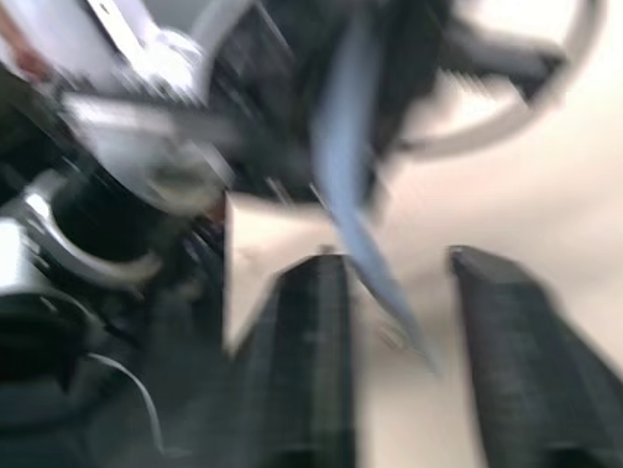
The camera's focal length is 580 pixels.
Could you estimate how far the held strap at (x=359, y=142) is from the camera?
123 mm.
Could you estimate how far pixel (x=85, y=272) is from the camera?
272 mm.
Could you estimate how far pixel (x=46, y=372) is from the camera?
292 mm.
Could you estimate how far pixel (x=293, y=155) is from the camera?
130 mm.
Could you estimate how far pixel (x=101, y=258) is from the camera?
274 mm.
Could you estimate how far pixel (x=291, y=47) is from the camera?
128 mm.
